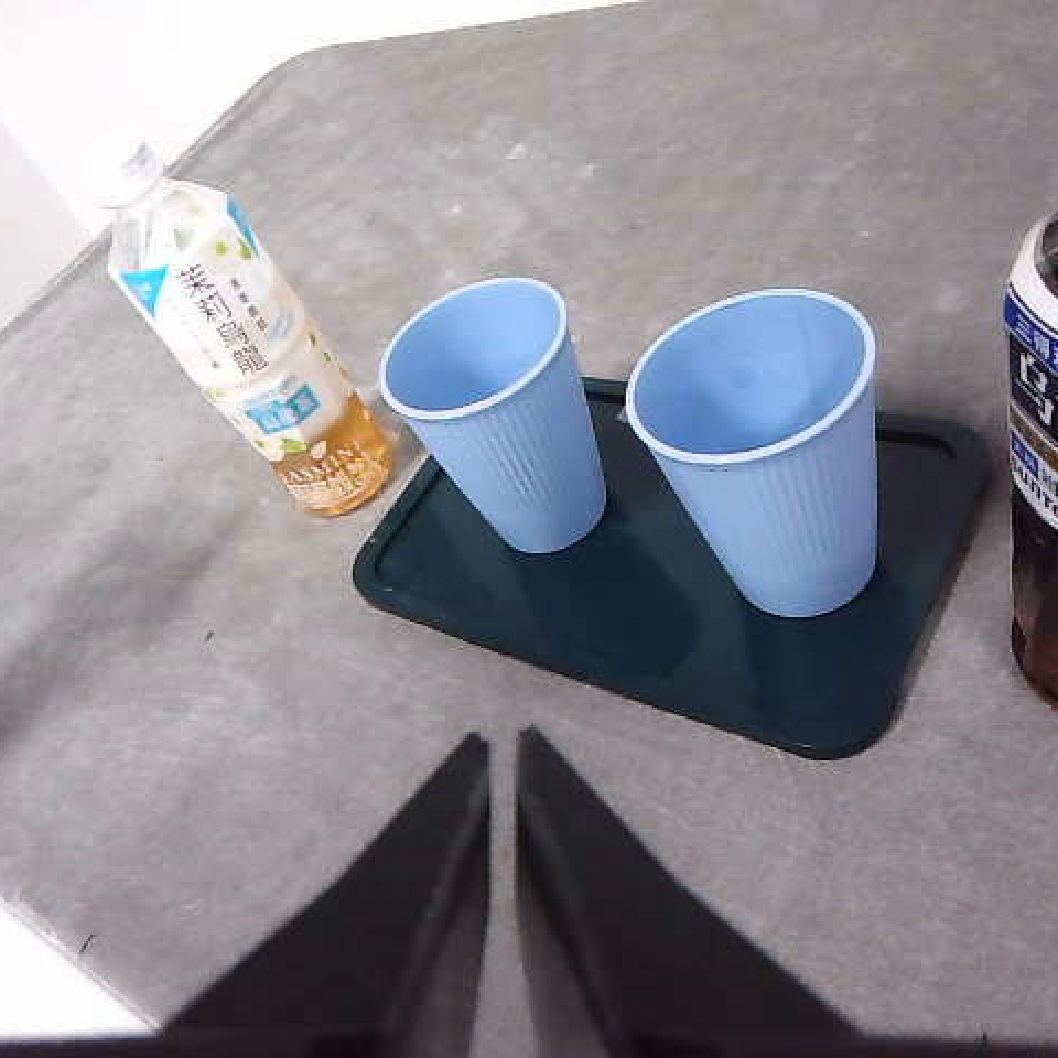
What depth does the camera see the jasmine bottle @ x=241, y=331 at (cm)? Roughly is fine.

46 cm or so.

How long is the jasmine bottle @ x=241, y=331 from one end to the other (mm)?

It's about 201 mm long.

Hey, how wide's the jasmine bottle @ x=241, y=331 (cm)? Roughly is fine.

Roughly 6 cm.

